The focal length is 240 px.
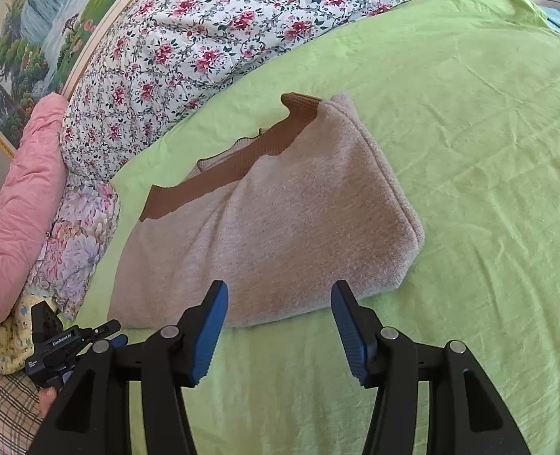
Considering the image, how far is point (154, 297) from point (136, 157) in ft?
1.528

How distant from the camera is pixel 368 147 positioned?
19.4 cm

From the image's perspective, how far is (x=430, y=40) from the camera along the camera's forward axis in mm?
246

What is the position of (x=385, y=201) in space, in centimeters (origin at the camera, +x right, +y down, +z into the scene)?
(7.2, -1.8, 15.5)

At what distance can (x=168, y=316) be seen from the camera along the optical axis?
241mm

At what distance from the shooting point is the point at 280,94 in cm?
38.6

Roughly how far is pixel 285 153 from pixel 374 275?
195mm

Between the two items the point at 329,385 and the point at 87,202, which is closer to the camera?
the point at 329,385

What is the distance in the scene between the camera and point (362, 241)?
0.156 meters

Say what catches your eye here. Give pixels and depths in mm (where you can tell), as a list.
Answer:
- floral quilt (201, 41): 350 mm
- green sheet (479, 159): 136 mm
- pink quilt (7, 219)
- framed painting (35, 41)

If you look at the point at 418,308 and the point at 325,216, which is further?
the point at 325,216

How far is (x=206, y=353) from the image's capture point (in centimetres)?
7.6

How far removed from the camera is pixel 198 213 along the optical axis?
33.1cm

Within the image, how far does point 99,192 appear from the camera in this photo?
634mm

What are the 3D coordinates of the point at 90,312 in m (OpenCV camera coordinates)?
(-0.466, 0.213, 0.435)

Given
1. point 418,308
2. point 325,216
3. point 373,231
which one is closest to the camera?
point 418,308

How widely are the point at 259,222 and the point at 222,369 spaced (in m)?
0.143

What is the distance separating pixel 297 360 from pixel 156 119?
58.2cm
